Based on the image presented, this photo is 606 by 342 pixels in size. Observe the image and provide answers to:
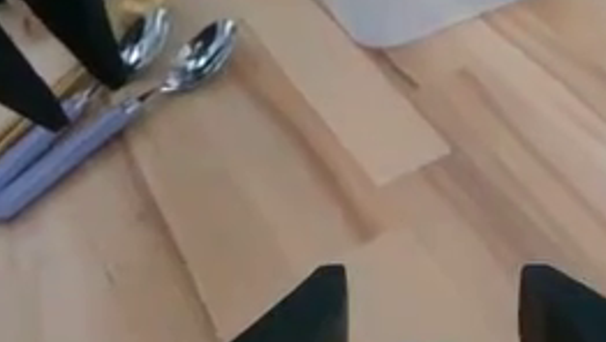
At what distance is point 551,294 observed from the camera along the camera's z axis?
93mm

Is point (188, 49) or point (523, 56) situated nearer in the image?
point (523, 56)

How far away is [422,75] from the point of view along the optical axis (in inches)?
15.76

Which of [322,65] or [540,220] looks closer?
[540,220]

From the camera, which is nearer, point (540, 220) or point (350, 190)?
point (540, 220)

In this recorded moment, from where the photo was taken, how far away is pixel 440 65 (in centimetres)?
40.2

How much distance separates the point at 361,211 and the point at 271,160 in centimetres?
5.9

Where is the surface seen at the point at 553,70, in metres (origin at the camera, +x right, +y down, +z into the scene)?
(0.131, -0.053, 0.382)

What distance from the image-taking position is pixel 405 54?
0.414 metres

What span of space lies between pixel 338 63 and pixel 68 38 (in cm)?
14.4

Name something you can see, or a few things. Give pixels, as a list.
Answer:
- silver-headed spoons [79,112]

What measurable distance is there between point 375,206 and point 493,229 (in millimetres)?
55

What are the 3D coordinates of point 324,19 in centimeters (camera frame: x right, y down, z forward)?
(1.4, -9.1, 45.3)

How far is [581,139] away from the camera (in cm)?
34.3

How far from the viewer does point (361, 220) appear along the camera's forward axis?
336mm

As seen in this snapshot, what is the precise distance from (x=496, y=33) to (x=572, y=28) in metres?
0.042

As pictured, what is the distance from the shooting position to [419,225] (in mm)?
328

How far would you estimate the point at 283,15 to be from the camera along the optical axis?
46.4cm
